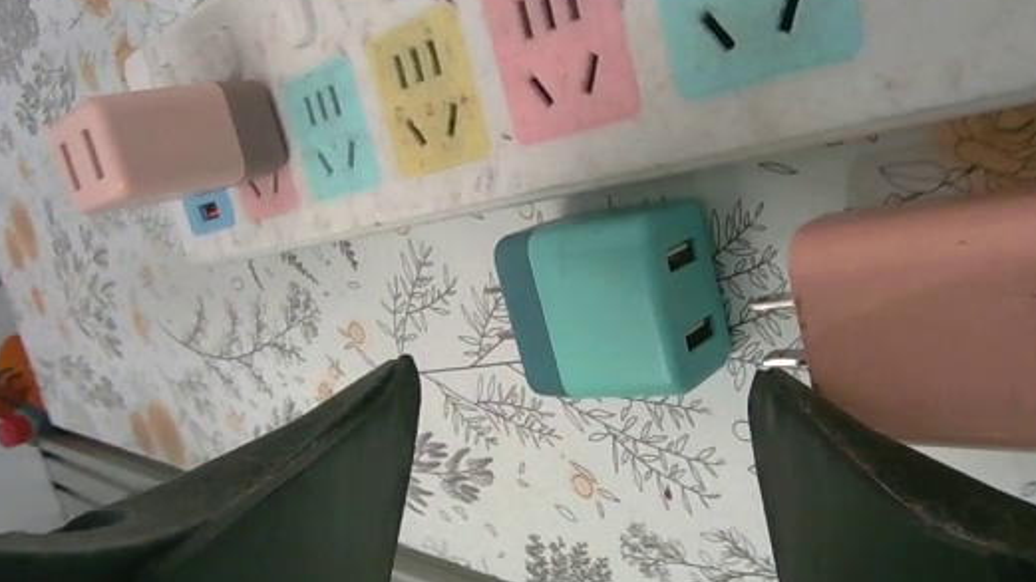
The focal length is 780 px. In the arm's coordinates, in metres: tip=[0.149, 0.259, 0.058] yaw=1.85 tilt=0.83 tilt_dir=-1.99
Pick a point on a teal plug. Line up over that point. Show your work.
Teal plug: pixel (619, 294)
Going straight down, the gripper lands at: (647, 349)
Error right in the image ≈ -0.007 m
Error up in the image ≈ 0.010 m
Image right, in the arm's axes = (cos(yaw), sin(yaw)) = (cos(1.85), sin(1.85)) = (-0.276, 0.961)
Image up, in the arm's axes = (-sin(yaw), cos(yaw)) = (-0.961, -0.276)
Move = error right × image right + error up × image up = -0.007 × (-0.276, 0.961) + 0.010 × (-0.961, -0.276) = (-0.008, -0.009) m
New position = tip + move = (0.149, 0.259) + (-0.008, -0.009) = (0.141, 0.250) m
Distance to move = √((-0.008)² + (-0.009)²) = 0.012 m
Lined up before the move (within 0.02 m)? 0.012 < 0.02, so yes
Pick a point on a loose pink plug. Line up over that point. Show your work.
Loose pink plug: pixel (941, 314)
Going straight down, the gripper lands at: (647, 349)
Error right in the image ≈ 0.056 m
Error up in the image ≈ 0.024 m
Image right, in the arm's axes = (cos(yaw), sin(yaw)) = (cos(1.85), sin(1.85)) = (-0.276, 0.961)
Image up, in the arm's axes = (-sin(yaw), cos(yaw)) = (-0.961, -0.276)
Move = error right × image right + error up × image up = 0.056 × (-0.276, 0.961) + 0.024 × (-0.961, -0.276) = (-0.039, 0.047) m
New position = tip + move = (0.149, 0.259) + (-0.039, 0.047) = (0.110, 0.306) m
Distance to move = √((-0.039)² + 0.047²) = 0.061 m
Lined up before the move (within 0.02 m)? 0.061 ≥ 0.02, so no
